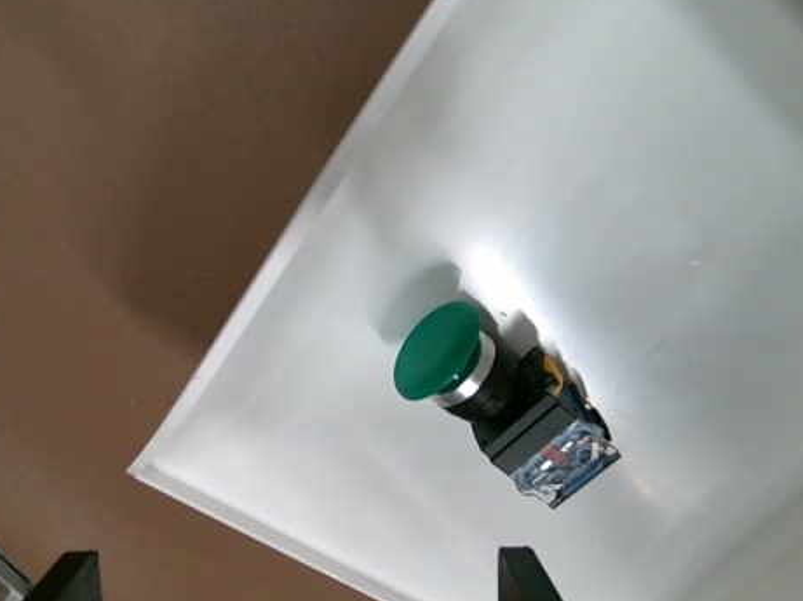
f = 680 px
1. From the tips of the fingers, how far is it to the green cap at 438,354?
Approximately 8.4 cm.
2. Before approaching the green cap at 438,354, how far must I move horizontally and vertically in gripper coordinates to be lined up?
Right 4.2 cm / up 4.0 cm.
